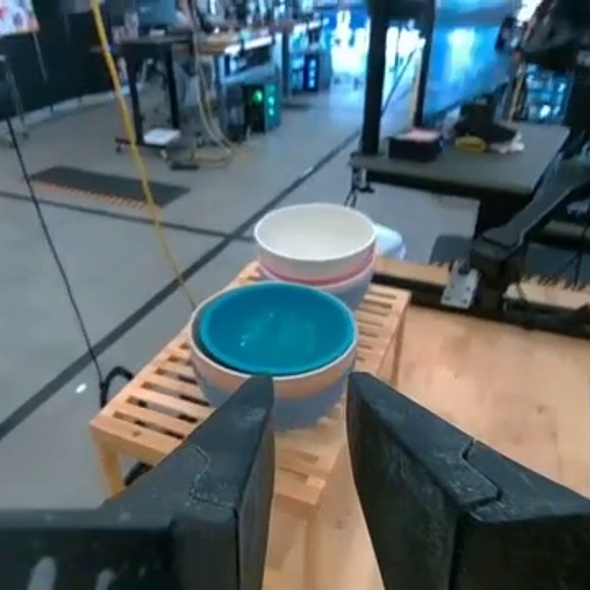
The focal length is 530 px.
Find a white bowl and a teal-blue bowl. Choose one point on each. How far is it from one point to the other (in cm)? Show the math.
White bowl: at (315, 236), depth ≈ 70.9 cm
Teal-blue bowl: at (274, 328), depth ≈ 57.8 cm
Difference in the image plane ≈ 12.8 cm
Depth difference = 70.9 − 57.8 = 13.1 cm
Straight-line distance = √(difference in the image plane² + depth difference²) = √(12.8² + 13.1²) = 18.3 cm
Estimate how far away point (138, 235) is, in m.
3.373
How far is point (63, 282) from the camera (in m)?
2.891
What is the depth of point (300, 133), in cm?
521.6
